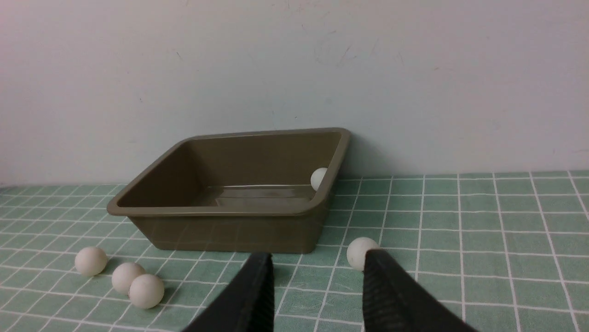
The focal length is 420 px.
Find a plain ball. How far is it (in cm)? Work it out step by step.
Position in the image: (90, 261)
Edge pixels: (91, 246), (91, 275)
Size in the image = 275 − 246 = 29 px
Real size ≈ 3.9 cm
Distance from the camera = focal length × real size / size in the image = 420 × 3.9 / 29 = 56.5 cm
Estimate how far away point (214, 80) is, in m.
0.663
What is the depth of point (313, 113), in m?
0.649
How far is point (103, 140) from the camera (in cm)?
79.1
